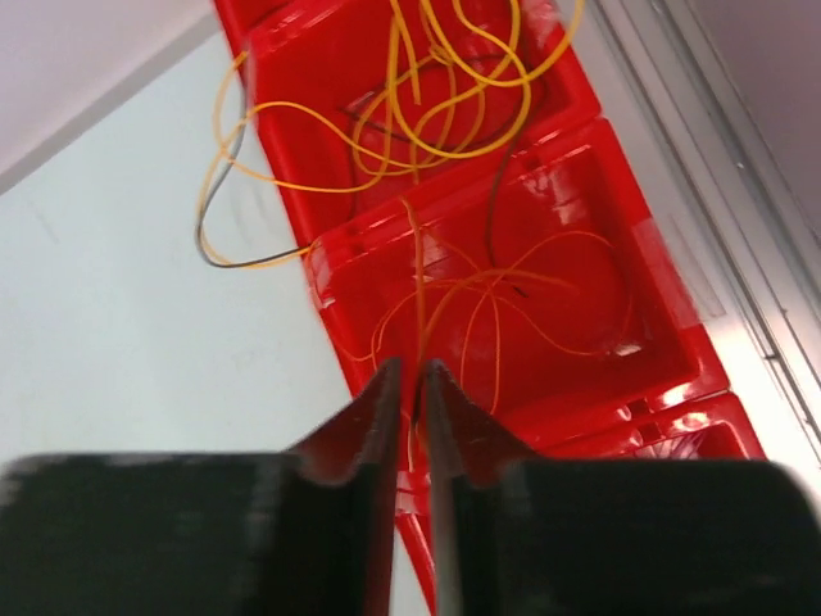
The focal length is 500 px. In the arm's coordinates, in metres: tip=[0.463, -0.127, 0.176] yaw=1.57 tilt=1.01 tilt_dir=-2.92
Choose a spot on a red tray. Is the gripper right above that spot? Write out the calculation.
Red tray: pixel (321, 50)
Going straight down, the gripper lands at: (504, 360)
Offset right in the image ≈ -0.085 m
Offset up in the image ≈ 0.171 m
Image right, in the arm's axes = (cos(yaw), sin(yaw)) = (cos(1.57), sin(1.57)) = (0.001, 1.000)
Image up, in the arm's axes = (-sin(yaw), cos(yaw)) = (-1.000, 0.001)
Move = offset right × image right + offset up × image up = -0.085 × (0.001, 1.000) + 0.171 × (-1.000, 0.001) = (-0.171, -0.085) m
New position = tip + move = (0.463, -0.127) + (-0.171, -0.085) = (0.292, -0.212) m
Distance to move = √((-0.171)² + (-0.085)²) = 0.191 m
Lined up (within 0.02 m)? 0.191 ≥ 0.02, so no
